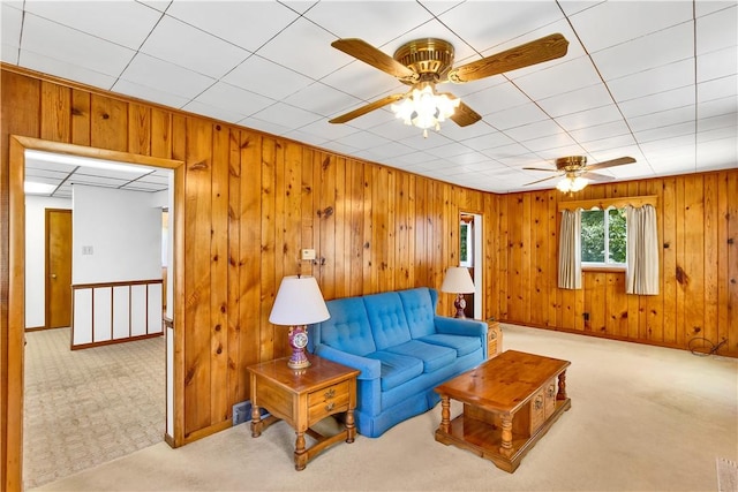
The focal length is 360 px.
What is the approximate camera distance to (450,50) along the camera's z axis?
5.97ft

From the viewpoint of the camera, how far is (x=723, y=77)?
7.12 ft

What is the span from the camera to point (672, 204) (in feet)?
16.8

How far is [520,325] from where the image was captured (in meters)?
6.63

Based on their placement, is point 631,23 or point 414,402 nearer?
point 631,23

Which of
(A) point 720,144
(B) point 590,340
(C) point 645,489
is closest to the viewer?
(C) point 645,489

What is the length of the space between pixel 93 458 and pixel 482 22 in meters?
3.55

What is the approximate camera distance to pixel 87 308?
531 centimetres

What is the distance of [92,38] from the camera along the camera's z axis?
175 cm

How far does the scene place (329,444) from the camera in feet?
8.50

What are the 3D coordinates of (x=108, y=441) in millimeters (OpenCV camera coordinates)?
(-1933, 1457, 2713)

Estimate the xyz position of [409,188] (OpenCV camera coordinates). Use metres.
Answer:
(0.55, -0.77, 4.88)

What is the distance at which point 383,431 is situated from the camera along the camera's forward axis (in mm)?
2822

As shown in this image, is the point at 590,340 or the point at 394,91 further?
the point at 590,340

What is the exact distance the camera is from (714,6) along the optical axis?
1.54m

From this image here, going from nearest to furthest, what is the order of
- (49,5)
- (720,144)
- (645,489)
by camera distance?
(49,5), (645,489), (720,144)

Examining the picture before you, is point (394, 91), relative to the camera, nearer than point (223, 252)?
Yes

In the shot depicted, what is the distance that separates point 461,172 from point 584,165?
4.57 ft

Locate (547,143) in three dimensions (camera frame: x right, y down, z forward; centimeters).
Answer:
(172, -99, 352)

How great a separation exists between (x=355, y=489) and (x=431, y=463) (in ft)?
1.83

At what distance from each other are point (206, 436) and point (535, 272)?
5.67 meters

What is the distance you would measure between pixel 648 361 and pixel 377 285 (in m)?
3.53

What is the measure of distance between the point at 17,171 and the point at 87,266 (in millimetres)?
4088
